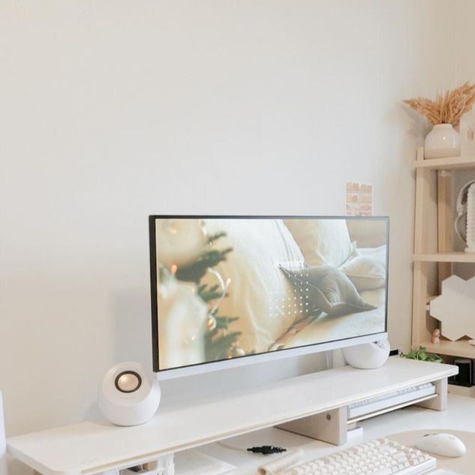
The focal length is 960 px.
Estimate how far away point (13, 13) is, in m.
2.01
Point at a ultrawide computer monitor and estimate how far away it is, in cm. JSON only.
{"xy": [264, 288], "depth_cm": 223.6}
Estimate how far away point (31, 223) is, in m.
2.07
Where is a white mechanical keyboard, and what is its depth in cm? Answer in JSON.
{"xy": [350, 474], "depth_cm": 199.3}
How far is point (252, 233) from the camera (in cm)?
219.2
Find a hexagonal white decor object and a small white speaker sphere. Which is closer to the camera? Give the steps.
Hexagonal white decor object: pixel (465, 308), depth ~ 299.4 cm
Small white speaker sphere: pixel (128, 395), depth ~ 205.8 cm
Comparison: 205.8 < 299.4
Closer to the camera: small white speaker sphere
